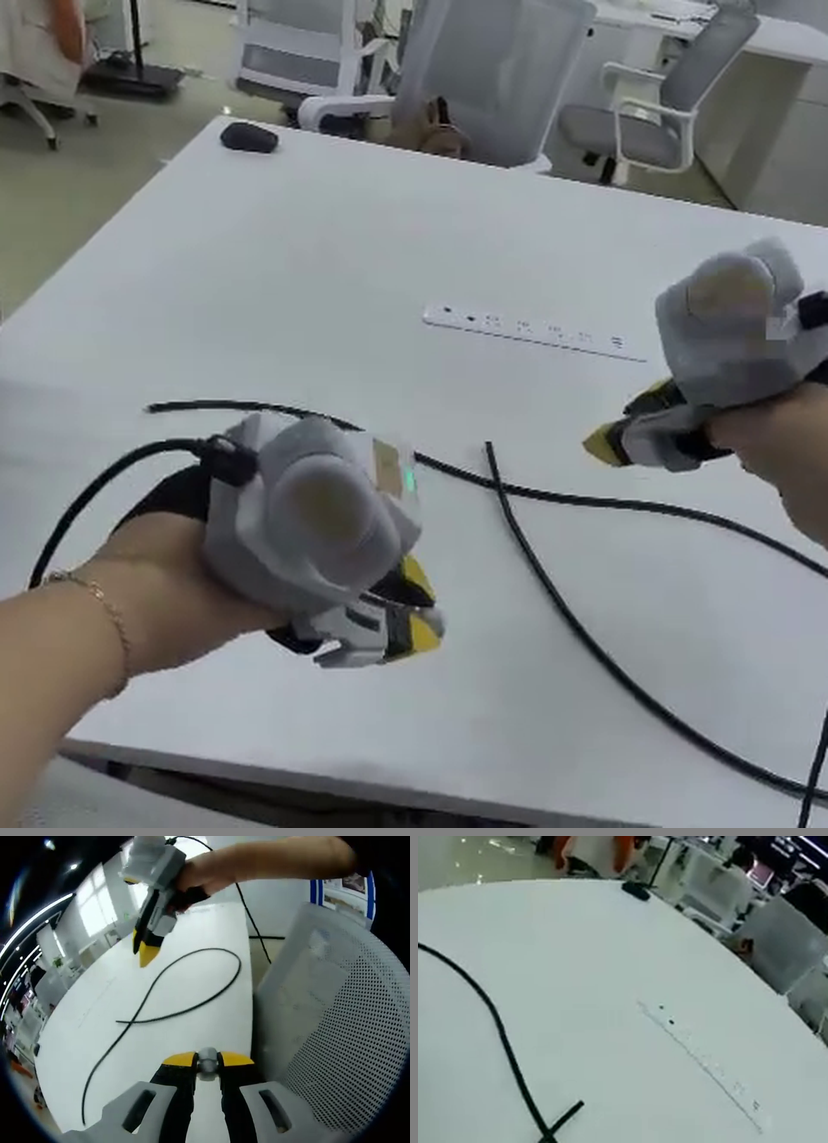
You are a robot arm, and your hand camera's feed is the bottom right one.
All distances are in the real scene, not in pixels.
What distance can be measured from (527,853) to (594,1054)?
3.879 metres

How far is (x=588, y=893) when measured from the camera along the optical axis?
86.1 cm

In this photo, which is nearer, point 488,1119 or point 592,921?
point 488,1119

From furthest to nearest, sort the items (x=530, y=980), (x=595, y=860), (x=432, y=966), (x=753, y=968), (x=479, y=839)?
(x=479, y=839)
(x=595, y=860)
(x=753, y=968)
(x=530, y=980)
(x=432, y=966)

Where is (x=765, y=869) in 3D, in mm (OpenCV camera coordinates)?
(1464, -1263, 2874)

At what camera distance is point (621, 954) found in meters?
0.642

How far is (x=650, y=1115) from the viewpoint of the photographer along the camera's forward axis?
358 mm

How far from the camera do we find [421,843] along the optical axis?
1668 millimetres

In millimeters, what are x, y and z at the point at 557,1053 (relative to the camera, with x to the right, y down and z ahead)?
(-77, 75, 369)

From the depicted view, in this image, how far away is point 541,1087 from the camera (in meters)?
0.319

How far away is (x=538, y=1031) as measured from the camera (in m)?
0.380

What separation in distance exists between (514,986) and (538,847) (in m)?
4.019

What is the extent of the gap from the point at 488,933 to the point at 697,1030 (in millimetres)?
396

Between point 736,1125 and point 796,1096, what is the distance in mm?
247

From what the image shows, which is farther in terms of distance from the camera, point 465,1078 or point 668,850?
point 668,850

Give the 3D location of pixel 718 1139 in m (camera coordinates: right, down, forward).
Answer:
(0.134, 0.188, 0.377)

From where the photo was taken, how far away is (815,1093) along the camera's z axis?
2.028ft

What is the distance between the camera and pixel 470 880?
7.931 feet

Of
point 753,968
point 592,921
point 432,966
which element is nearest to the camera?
point 432,966

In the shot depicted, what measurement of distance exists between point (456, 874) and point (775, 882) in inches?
117.78

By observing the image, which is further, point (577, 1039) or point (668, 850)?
point (668, 850)

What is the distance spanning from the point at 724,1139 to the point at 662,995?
0.922ft

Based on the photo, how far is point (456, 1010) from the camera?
35.0 centimetres
